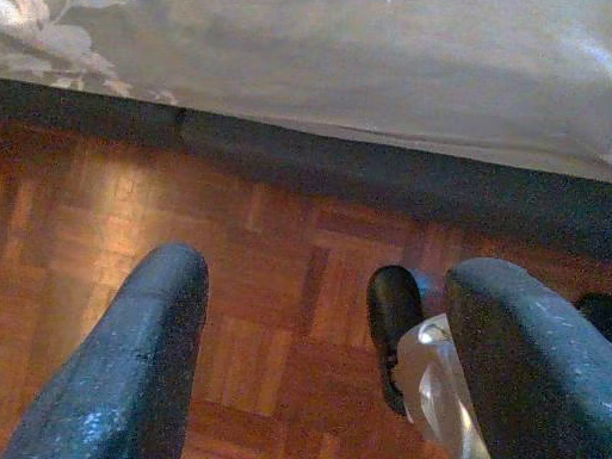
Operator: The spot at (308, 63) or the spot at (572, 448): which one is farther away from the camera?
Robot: the spot at (308, 63)
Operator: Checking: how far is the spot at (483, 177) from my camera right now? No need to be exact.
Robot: 0.41 m
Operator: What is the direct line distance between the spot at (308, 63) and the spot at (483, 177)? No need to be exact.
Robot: 0.19 m
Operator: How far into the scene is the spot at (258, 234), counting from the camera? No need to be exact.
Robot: 0.70 m
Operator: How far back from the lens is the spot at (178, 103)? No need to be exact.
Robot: 0.41 m
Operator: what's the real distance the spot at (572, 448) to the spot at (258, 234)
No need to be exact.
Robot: 0.64 m
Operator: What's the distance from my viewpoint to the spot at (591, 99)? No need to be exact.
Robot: 0.28 m
